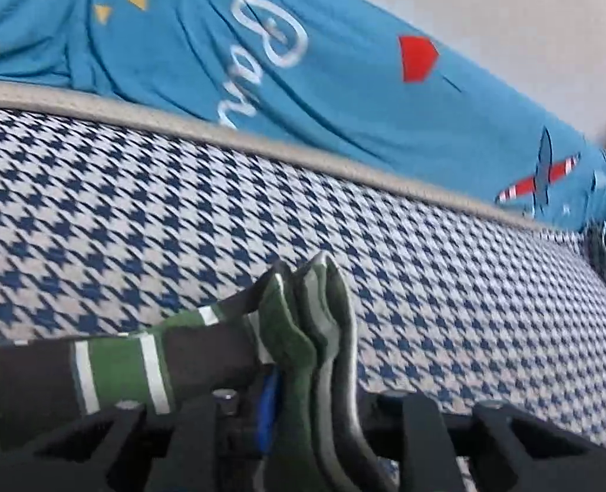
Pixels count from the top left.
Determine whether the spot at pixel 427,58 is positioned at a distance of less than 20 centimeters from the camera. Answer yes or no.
No.
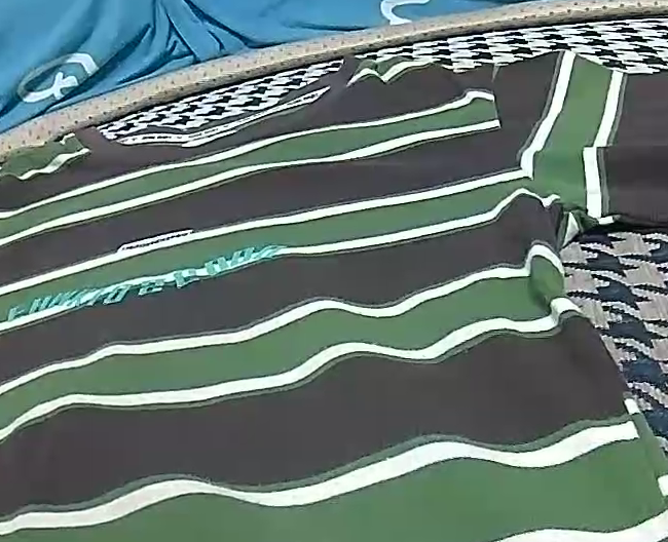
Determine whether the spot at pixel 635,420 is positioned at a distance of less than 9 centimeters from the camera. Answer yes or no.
No.
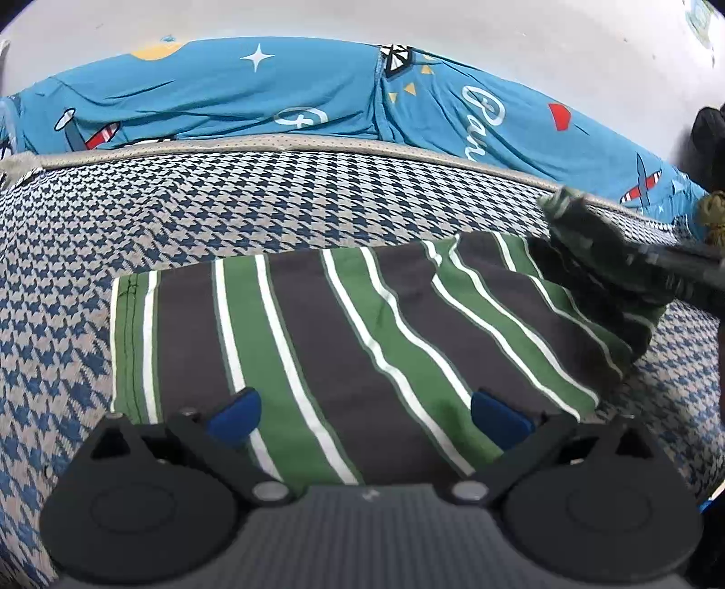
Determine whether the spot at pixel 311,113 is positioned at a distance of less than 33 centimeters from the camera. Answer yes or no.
No.
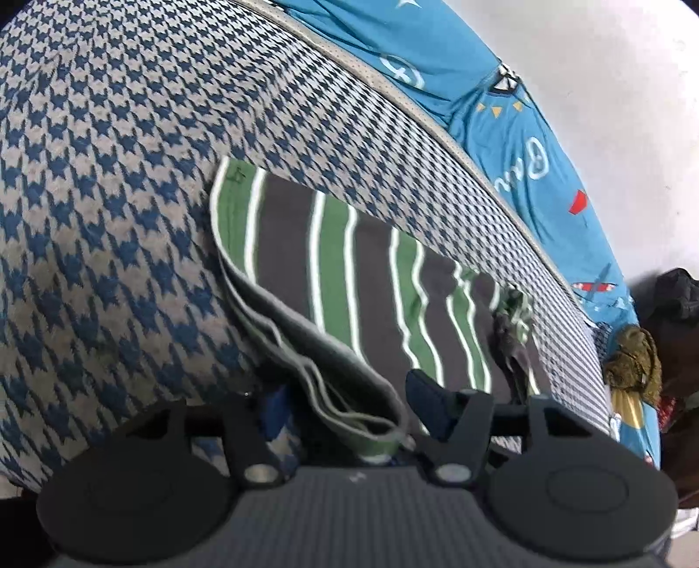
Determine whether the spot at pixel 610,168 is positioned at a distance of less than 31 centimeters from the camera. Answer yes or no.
No.
